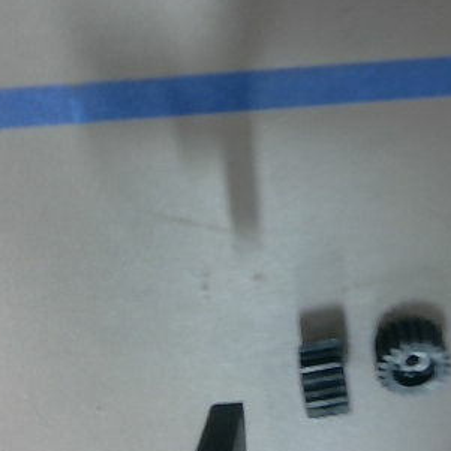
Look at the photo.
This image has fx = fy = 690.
the gear at <412, 361> width (mm) ... 20
measured depth of the gear at <412, 361> (mm) ... 204
